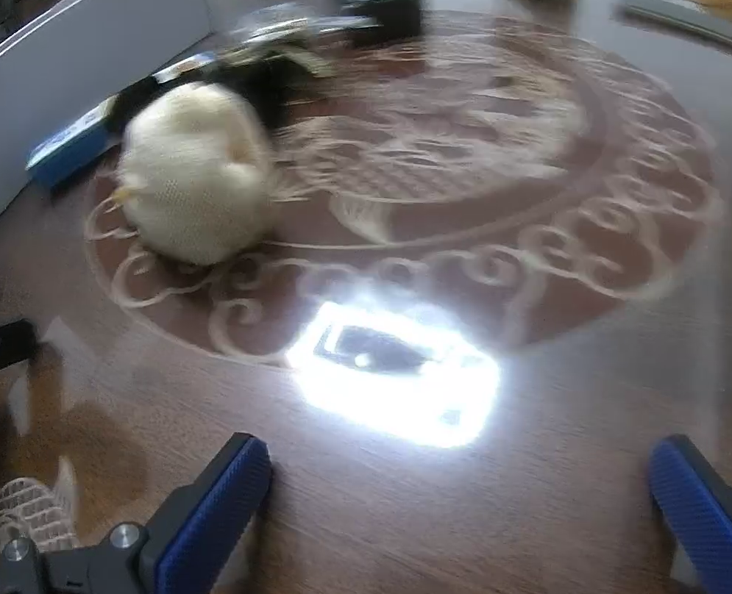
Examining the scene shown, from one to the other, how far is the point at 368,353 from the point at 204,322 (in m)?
0.061

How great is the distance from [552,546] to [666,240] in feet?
0.392

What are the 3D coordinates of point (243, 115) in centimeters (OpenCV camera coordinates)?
(-4.6, -6.4, 14.9)

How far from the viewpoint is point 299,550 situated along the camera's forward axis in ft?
0.337

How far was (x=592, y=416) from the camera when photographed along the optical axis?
0.110 metres

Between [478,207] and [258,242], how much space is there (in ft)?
0.280

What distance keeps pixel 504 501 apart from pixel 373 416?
0.042 meters

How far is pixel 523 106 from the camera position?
209mm

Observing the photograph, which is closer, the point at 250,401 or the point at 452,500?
the point at 452,500

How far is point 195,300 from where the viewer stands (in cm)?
16.0

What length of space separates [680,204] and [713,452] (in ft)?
0.355

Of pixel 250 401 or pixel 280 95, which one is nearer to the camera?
pixel 250 401

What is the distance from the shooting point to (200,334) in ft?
0.492

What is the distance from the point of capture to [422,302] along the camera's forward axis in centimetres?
14.3

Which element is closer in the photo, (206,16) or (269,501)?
(269,501)

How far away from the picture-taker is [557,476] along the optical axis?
10.2cm

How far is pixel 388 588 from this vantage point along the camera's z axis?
0.094 metres

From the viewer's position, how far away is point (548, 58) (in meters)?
0.245

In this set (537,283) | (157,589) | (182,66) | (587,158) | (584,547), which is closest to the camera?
(157,589)

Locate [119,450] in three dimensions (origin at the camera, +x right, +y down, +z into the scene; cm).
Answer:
(-8.3, 4.8, 12.7)

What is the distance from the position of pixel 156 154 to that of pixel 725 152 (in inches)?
10.16

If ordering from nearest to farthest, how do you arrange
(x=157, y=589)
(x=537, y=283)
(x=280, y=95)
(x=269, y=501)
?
(x=157, y=589) → (x=269, y=501) → (x=537, y=283) → (x=280, y=95)

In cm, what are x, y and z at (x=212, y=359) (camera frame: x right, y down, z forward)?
(-5.1, 2.0, 14.3)
